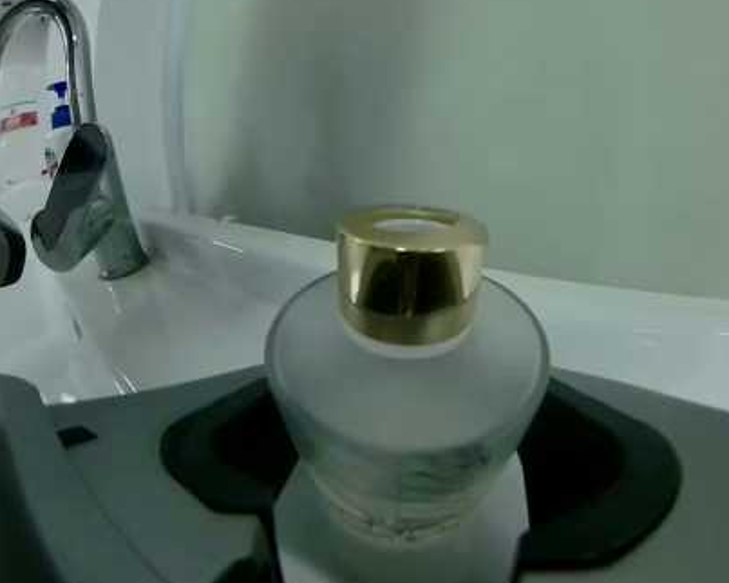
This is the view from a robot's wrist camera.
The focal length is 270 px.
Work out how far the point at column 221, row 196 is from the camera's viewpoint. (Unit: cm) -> About 38.8 cm.
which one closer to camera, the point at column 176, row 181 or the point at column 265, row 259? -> The point at column 265, row 259.
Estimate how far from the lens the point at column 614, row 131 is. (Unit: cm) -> About 13.8 cm.
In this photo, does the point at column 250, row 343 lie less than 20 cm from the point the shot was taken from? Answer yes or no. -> Yes.
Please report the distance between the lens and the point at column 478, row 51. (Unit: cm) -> About 15.8 cm.
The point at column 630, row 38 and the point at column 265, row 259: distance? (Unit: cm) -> About 32.5 cm.
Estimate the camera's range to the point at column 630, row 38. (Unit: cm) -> About 9.2 cm.
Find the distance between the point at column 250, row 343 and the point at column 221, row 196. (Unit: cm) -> About 33.0 cm.
